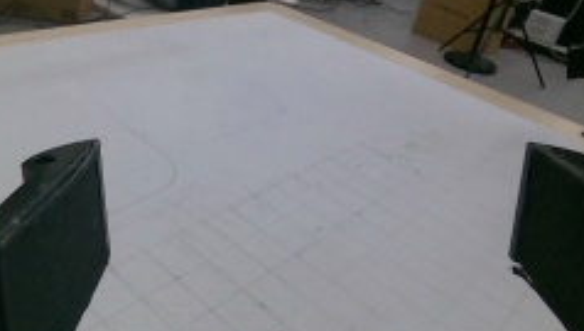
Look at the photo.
Question: What is the distance between the camera and pixel (521, 84)? Tell me briefly.
Answer: Pixel (521, 84) sits about 2.616 m away.

Question: Judge whether pixel (246, 69) lies more than 0.3 m away from the camera.
Answer: Yes.

Question: From this vantage point, how far off is pixel (258, 79)? Tell me briefly.
Answer: Depth: 0.461 m.

Question: Less than 5.2 m from the camera: is that where pixel (349, 20) is?
Answer: Yes.

Question: Depth estimate for pixel (82, 234), please. Tell me briefly.
Answer: I'd estimate 0.085 m.

